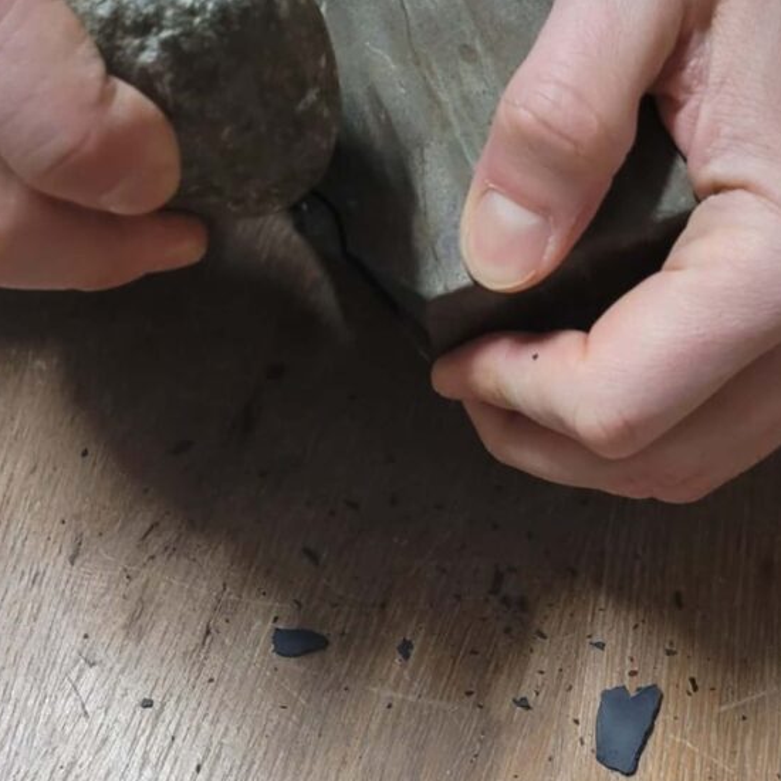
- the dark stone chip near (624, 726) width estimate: 1 cm
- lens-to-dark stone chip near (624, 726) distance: 36 cm
